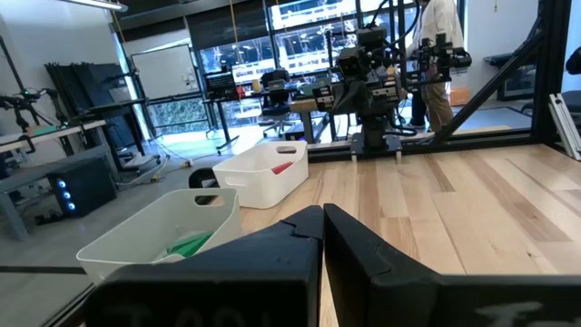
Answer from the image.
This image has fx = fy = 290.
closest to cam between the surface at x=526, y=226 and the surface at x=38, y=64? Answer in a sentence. The surface at x=526, y=226 and the surface at x=38, y=64 differ in depth, and the closer of them is the surface at x=526, y=226.
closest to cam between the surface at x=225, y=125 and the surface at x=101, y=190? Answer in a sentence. The surface at x=225, y=125 and the surface at x=101, y=190 differ in depth, and the closer of them is the surface at x=101, y=190.
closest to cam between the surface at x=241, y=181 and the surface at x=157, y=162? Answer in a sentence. The surface at x=241, y=181 and the surface at x=157, y=162 differ in depth, and the closer of them is the surface at x=241, y=181.
